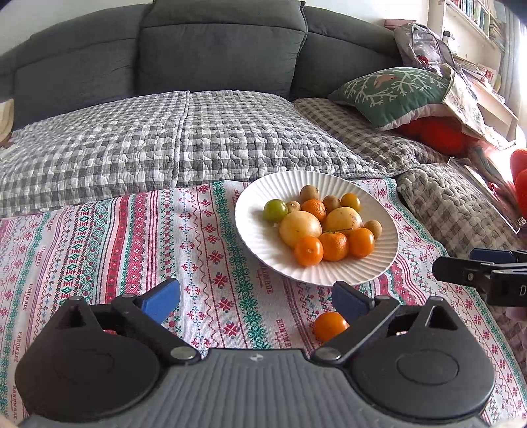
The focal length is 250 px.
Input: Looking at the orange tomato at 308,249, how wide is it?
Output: roughly 30 mm
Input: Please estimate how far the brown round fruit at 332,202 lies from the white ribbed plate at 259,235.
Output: roughly 115 mm
